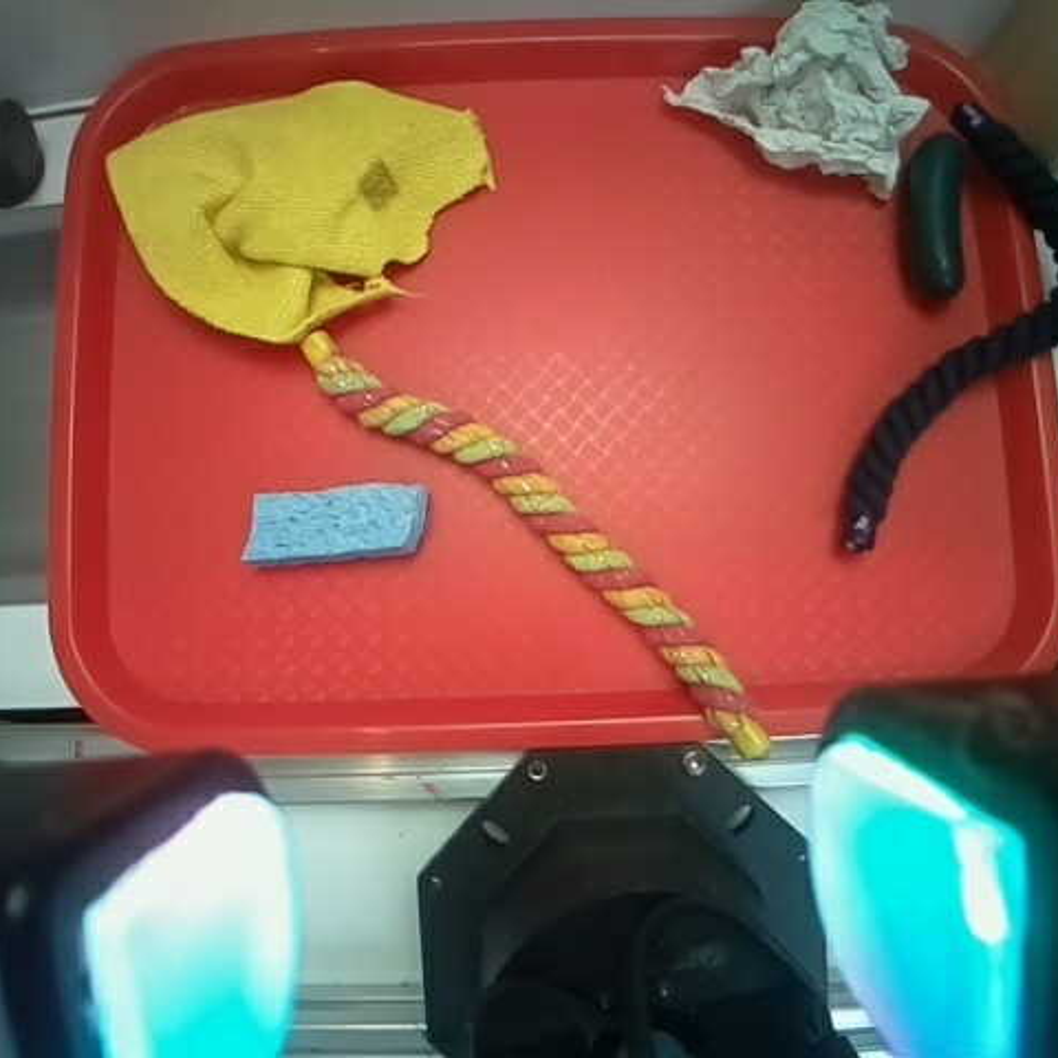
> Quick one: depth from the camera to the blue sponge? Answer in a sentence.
The blue sponge sits 27 cm from the camera.
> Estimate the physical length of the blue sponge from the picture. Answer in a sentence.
The physical length of the blue sponge comes to roughly 7 cm.
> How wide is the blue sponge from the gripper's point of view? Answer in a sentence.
The width across the blue sponge works out to 3 cm.
